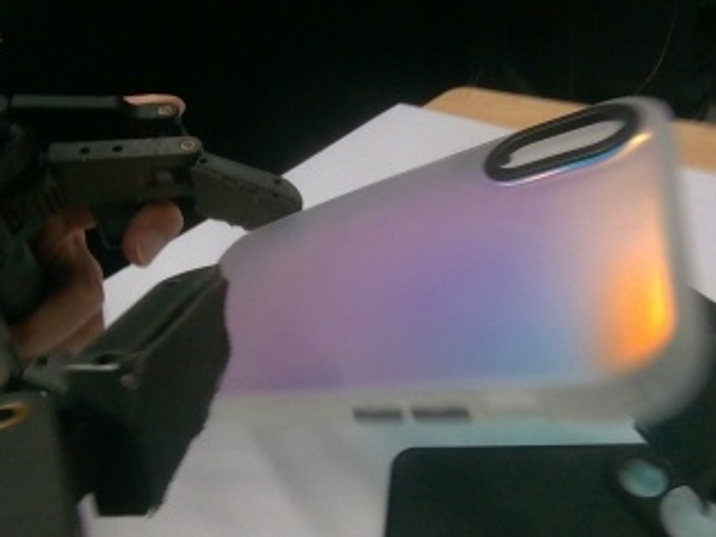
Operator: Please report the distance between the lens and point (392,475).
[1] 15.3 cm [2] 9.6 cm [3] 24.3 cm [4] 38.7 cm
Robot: 3
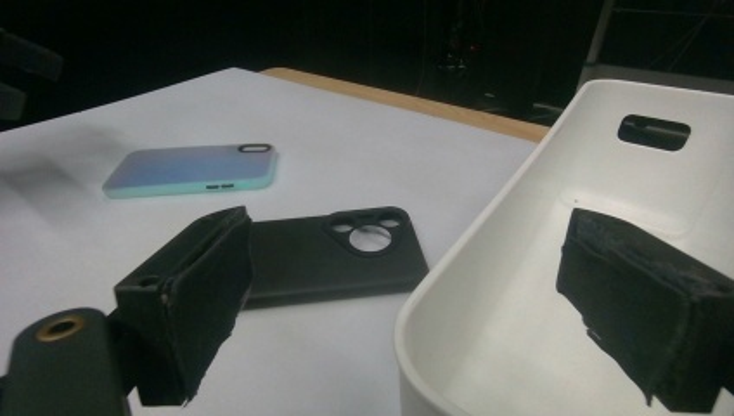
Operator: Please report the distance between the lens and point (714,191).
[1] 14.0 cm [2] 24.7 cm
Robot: 2
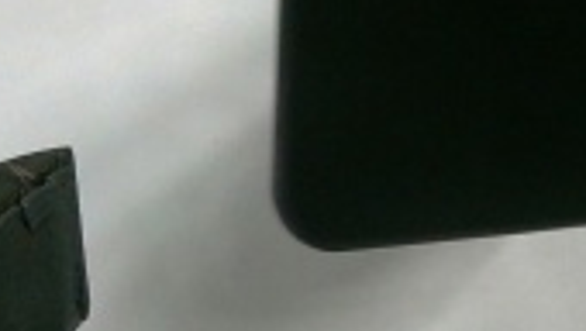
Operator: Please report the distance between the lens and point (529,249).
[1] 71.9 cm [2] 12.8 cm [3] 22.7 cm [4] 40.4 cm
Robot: 3
